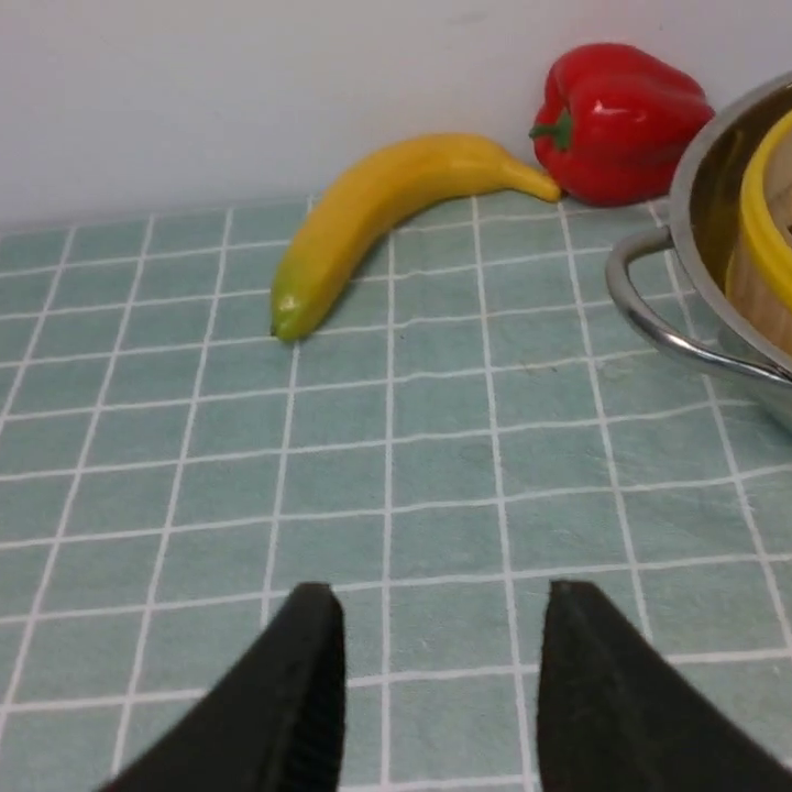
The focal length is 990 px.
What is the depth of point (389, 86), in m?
0.54
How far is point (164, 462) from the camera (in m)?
0.44
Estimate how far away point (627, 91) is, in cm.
48.4
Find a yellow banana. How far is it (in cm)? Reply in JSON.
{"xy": [433, 168], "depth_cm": 52.9}
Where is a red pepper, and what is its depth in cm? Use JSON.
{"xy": [624, 113], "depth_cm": 48.3}
